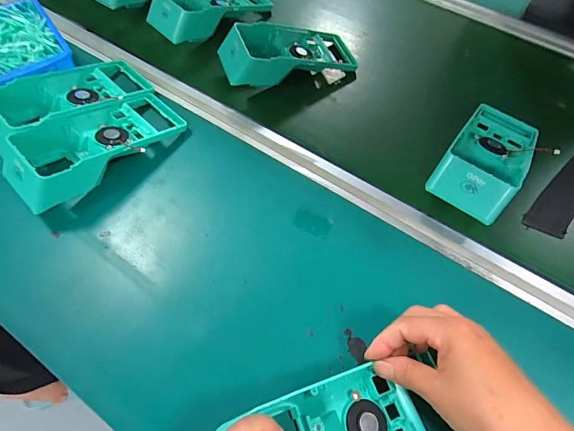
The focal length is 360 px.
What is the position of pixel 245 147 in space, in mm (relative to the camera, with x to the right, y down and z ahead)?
(-50, -83, 437)

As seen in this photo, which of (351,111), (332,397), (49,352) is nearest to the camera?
(332,397)

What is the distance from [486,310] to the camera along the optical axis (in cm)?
34.6

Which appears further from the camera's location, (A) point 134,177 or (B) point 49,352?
(A) point 134,177

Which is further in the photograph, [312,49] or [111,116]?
[312,49]

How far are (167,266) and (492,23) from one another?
2.091ft

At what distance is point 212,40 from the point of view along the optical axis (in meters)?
0.55

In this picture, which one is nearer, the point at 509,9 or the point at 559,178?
the point at 559,178

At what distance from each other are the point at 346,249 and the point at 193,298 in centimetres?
16.0

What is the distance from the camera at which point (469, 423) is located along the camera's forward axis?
0.738 feet

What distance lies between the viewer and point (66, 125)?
0.41m

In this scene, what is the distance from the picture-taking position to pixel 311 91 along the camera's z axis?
508 millimetres

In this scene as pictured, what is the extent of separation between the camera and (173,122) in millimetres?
440

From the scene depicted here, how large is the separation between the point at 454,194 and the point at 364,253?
11.8 centimetres

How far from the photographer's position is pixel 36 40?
1.489 feet

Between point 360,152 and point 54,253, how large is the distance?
0.38 meters

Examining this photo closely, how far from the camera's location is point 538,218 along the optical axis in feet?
0.79

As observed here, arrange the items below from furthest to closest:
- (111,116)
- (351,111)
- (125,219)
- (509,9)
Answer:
1. (509,9)
2. (351,111)
3. (111,116)
4. (125,219)

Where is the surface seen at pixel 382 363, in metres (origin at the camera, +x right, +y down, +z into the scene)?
(0.077, 0.119, 0.290)

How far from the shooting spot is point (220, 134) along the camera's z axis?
0.45 m

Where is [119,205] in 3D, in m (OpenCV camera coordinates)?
(-0.186, -0.012, 0.398)

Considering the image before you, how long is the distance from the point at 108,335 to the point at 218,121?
27.3 centimetres

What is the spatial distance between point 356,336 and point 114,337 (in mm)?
222
